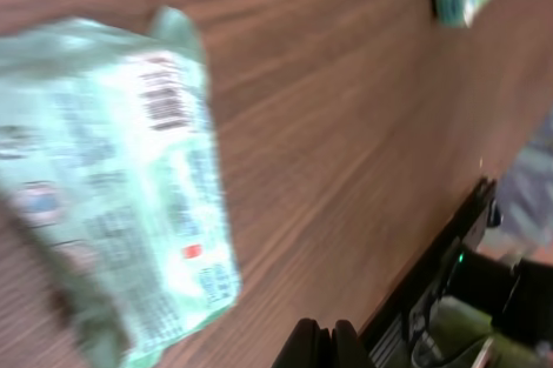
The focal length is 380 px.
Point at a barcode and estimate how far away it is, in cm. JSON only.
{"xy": [166, 96], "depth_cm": 12.9}
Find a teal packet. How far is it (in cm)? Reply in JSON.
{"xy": [77, 124], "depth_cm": 10.9}
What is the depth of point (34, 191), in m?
0.10
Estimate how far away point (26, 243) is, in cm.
13.1
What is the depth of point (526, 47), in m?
0.48
